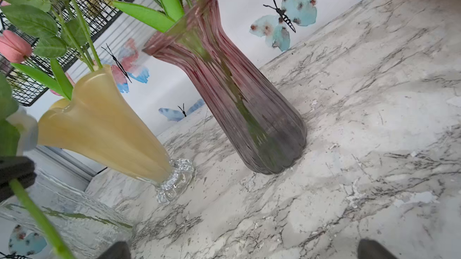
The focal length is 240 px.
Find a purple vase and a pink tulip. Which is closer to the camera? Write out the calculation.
Purple vase: pixel (261, 122), depth ≈ 27.8 cm
Pink tulip: pixel (9, 43), depth ≈ 35.5 cm
Compare the depths: 27.8 < 35.5
Closer: purple vase
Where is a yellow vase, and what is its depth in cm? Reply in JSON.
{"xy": [92, 124], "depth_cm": 31.9}
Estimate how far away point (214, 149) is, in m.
0.460
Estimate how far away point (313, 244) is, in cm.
23.5
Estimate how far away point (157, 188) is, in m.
0.438
